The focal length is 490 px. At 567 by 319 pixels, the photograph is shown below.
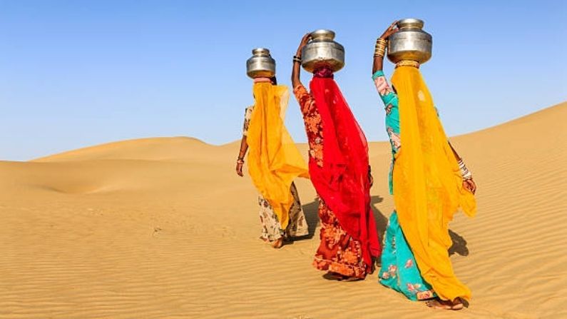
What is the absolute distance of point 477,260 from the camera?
606cm

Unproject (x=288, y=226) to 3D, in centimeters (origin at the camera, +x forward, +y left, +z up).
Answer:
(757, -8, -104)

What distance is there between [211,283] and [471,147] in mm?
12691

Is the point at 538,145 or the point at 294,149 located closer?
the point at 294,149

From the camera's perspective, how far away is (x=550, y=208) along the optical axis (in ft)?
25.2

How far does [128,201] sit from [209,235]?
559 cm

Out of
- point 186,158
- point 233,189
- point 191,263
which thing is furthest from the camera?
point 186,158

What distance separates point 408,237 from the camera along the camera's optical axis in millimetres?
4535

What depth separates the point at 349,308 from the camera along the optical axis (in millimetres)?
4539

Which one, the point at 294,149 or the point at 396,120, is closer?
the point at 396,120

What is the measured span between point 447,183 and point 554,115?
15.1m

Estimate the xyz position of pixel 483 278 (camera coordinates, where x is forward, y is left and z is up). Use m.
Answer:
(5.36, -2.19, -1.31)

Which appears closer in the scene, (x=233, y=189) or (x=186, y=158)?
(x=233, y=189)

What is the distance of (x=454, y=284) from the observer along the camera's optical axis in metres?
4.31

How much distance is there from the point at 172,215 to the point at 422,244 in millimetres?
8082

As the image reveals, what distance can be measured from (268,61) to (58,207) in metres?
7.49

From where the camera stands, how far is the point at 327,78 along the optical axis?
17.7 ft

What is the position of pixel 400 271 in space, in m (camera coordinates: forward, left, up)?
(4.71, -1.13, -1.08)

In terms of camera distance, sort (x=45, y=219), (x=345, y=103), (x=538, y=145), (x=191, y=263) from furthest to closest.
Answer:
(x=538, y=145) > (x=45, y=219) > (x=191, y=263) > (x=345, y=103)

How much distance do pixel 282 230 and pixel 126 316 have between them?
338cm

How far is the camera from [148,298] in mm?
4844

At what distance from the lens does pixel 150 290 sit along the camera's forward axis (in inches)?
204

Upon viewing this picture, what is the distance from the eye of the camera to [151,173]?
2219 centimetres
